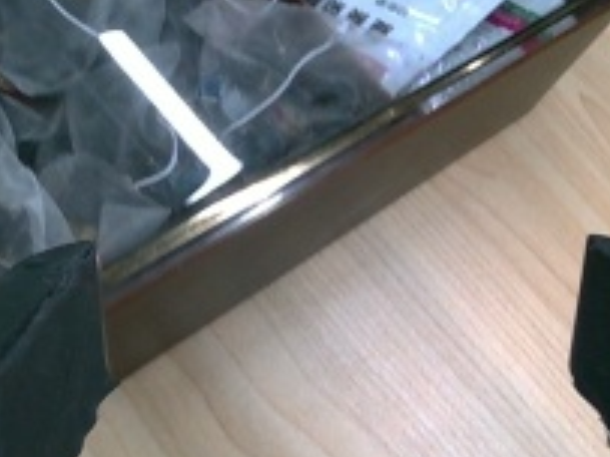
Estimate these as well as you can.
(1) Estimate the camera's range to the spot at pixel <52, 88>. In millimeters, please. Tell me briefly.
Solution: Relative to the camera, the spot at pixel <52, 88> sits at a depth of 146 mm.
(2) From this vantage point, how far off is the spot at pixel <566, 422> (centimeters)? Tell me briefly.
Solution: The depth of the spot at pixel <566, 422> is 19.8 cm.
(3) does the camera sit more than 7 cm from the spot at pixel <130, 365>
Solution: yes
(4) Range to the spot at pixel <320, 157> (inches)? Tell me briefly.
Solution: The camera is separated from the spot at pixel <320, 157> by 5.5 in.
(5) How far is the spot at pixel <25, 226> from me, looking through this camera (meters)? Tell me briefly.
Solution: From where the picture was taken, the spot at pixel <25, 226> is about 0.128 m away.
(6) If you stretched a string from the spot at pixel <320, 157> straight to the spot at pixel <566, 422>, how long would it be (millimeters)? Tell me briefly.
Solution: Straight-line distance, the spot at pixel <320, 157> to the spot at pixel <566, 422>: 119 mm.
